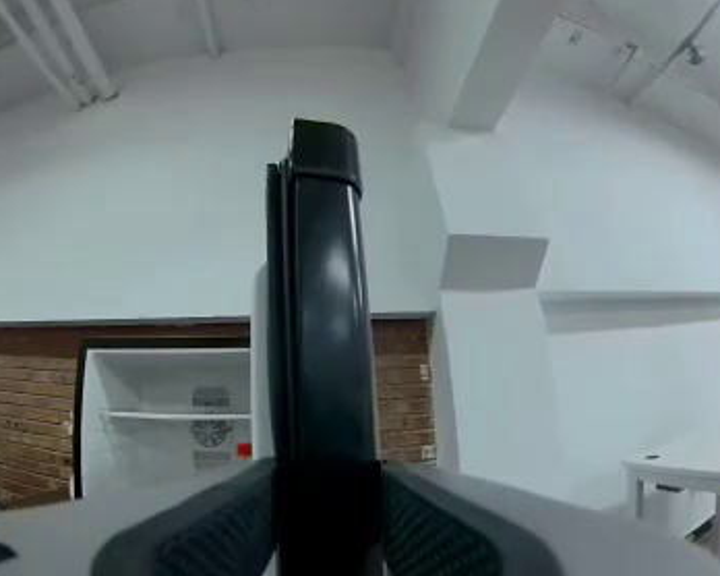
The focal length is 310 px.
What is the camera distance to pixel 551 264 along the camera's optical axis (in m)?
1.282

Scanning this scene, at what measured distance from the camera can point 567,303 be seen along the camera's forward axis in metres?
1.309

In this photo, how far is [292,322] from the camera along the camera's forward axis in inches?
4.01

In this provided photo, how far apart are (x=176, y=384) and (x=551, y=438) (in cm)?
123.3

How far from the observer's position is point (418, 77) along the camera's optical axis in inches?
56.60

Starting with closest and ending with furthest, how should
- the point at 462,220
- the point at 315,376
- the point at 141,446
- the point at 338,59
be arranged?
the point at 315,376 → the point at 141,446 → the point at 462,220 → the point at 338,59

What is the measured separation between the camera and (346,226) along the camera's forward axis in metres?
0.115

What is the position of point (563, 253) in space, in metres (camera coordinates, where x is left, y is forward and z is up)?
(-0.925, 1.311, 0.163)

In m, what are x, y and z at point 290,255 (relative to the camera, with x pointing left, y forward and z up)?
(0.024, 0.108, 0.011)

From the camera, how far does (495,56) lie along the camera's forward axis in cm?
93.0

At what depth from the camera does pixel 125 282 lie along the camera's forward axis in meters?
1.054

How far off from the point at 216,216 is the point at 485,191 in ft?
3.457

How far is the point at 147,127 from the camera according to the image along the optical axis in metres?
1.329

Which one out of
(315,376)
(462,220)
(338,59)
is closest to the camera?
(315,376)

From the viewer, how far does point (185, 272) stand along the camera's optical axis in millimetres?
1101

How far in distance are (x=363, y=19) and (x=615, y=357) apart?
225.5cm

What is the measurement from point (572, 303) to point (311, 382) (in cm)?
156.7

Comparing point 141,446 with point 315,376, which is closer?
point 315,376

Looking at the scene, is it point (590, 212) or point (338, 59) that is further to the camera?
point (338, 59)

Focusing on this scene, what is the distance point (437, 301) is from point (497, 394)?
1.293 feet

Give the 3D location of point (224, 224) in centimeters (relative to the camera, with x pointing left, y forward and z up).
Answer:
(54.4, 118.8, 26.3)

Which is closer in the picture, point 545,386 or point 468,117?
point 545,386

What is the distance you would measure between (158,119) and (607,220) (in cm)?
240.2
